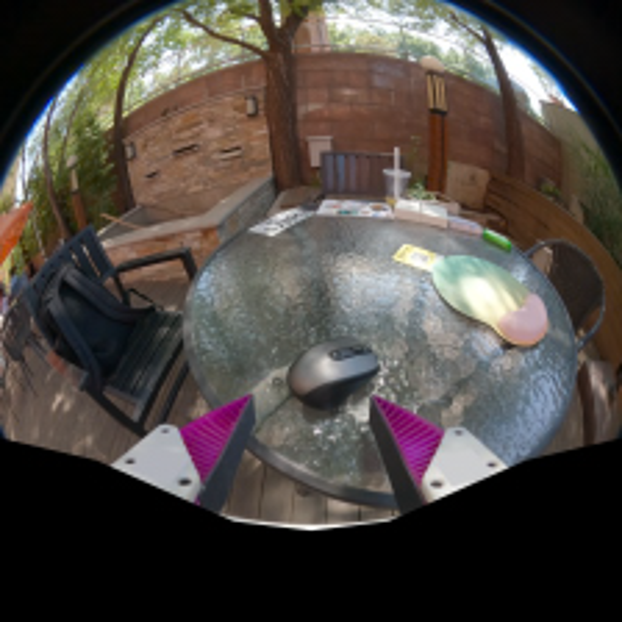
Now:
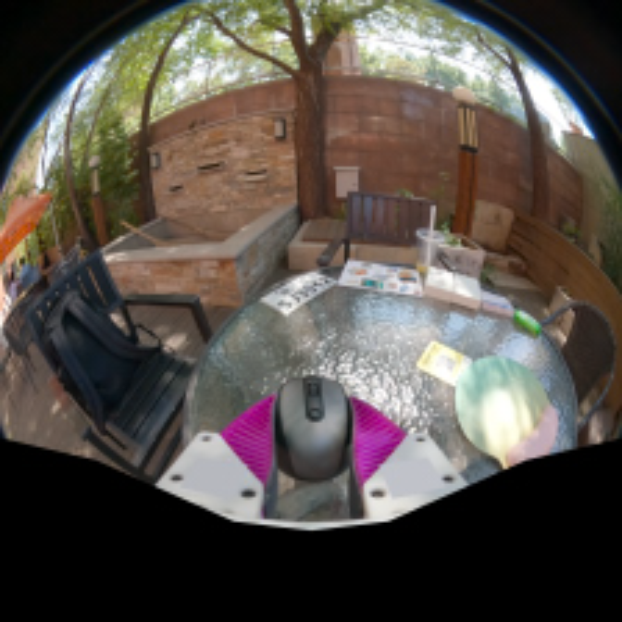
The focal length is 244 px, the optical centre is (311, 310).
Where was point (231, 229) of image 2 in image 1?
[210, 205]
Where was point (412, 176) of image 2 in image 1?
[384, 141]
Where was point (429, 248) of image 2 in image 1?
[396, 182]
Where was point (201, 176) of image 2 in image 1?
[176, 159]
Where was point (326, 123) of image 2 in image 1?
[297, 97]
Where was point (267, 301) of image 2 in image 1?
[254, 230]
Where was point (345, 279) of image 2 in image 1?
[322, 211]
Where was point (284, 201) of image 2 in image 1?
[260, 174]
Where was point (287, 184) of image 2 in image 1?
[262, 158]
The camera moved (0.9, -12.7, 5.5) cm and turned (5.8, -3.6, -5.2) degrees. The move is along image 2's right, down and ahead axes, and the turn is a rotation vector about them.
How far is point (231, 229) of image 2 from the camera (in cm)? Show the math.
Match in image 1: (210, 205)
Lens distortion: too large to triangulate
Depth ≈ 342.3 cm
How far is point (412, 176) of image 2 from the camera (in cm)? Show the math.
Match in image 1: (384, 141)
Lens distortion: too large to triangulate
Depth ≈ 277.9 cm
